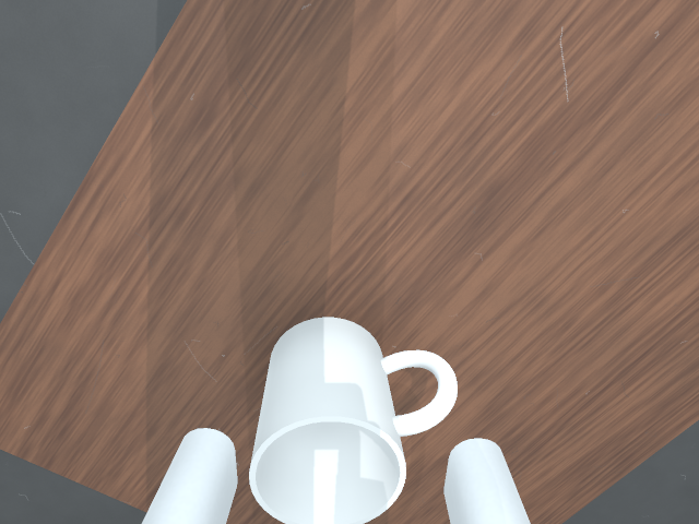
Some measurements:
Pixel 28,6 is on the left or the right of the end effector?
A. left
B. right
A. left
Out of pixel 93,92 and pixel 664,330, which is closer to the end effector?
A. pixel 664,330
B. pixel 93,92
B. pixel 93,92
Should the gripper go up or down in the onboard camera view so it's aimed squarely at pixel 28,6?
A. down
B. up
B. up
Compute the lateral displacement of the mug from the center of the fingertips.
0.008 m to the left
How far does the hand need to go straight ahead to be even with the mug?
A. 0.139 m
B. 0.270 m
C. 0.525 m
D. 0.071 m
A. 0.139 m
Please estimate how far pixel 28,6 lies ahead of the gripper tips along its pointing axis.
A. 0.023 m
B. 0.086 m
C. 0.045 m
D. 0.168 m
D. 0.168 m
